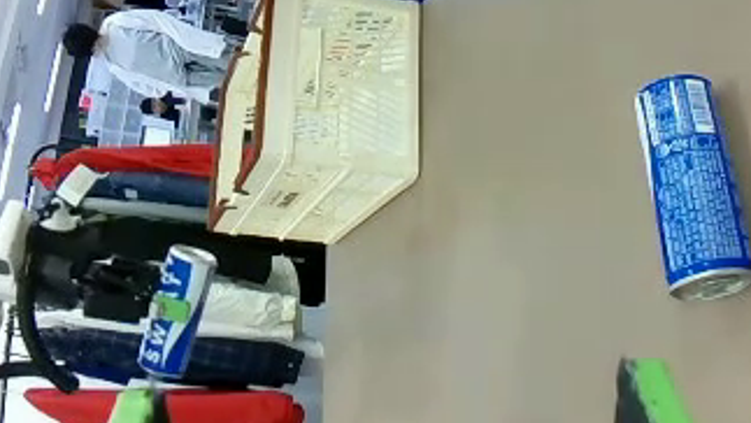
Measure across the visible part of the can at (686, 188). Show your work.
True span: about 5.1 cm
Edge pixels: (652, 196), (734, 178)
Span in pixels = sqrt((734 - 652)^2 + (196 - 178)^2) = 84 px
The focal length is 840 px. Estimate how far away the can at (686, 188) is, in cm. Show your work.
Distance from the camera = focal length * true span / span in pixels = 840 * 5.1 / 84 = 51.0 cm
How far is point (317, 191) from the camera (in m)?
1.08
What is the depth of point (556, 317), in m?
0.68
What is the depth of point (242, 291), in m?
2.17
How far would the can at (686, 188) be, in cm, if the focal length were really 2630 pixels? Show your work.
Distance from the camera = focal length * true span / span in pixels = 2630 * 5.1 / 84 = 159.7 cm
